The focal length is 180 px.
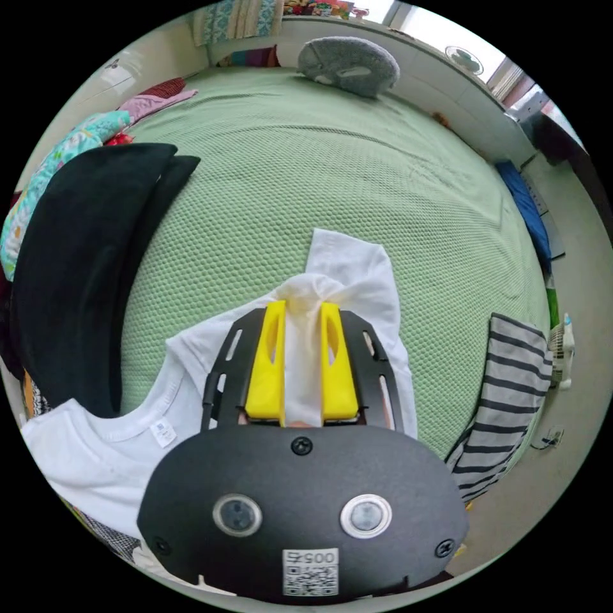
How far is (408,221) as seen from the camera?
0.221 m

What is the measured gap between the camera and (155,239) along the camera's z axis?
0.548ft

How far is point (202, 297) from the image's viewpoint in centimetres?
16.9

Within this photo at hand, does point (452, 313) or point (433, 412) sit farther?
point (452, 313)

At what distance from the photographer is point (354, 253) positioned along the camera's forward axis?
0.627 feet

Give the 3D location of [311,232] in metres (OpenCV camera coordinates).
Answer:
(0.004, -0.088, 0.197)

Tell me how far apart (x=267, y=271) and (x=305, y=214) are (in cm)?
8.6

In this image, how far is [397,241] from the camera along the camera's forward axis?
212 millimetres

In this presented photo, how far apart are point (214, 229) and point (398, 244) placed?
0.768 feet

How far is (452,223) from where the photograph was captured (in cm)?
23.9

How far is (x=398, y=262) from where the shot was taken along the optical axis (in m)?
0.209

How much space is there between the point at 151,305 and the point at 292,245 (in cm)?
18.0

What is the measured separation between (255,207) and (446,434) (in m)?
0.405

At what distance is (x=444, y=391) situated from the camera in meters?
0.182

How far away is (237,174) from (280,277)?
170 mm

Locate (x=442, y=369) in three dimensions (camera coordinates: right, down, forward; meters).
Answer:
(0.177, 0.080, 0.188)

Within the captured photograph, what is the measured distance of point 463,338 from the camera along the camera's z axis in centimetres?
20.0

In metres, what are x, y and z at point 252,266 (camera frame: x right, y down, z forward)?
(-0.060, -0.045, 0.182)

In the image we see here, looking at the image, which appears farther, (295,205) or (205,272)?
(295,205)

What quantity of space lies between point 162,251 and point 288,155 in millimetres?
229

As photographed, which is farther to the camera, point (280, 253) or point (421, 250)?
point (421, 250)
